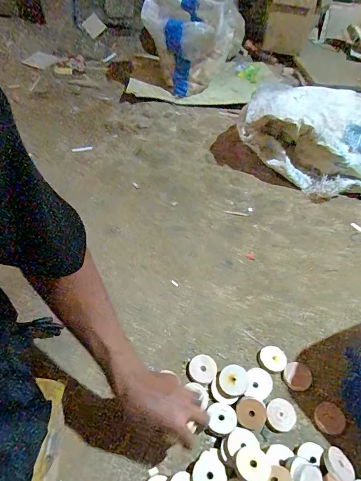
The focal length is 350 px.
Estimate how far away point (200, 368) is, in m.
0.637
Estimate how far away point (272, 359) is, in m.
0.671
